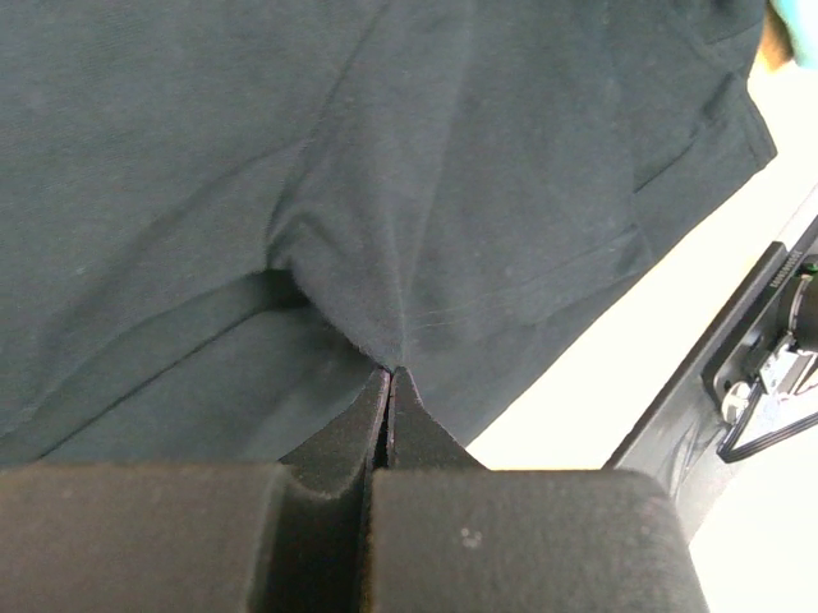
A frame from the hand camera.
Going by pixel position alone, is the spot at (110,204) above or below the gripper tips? The spot at (110,204) appears above the gripper tips in the photo.
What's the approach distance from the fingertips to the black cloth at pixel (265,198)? Something like 30 mm.
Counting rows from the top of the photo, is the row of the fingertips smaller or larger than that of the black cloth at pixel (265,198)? The row number is larger for the fingertips.
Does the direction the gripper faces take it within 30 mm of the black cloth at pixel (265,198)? No.
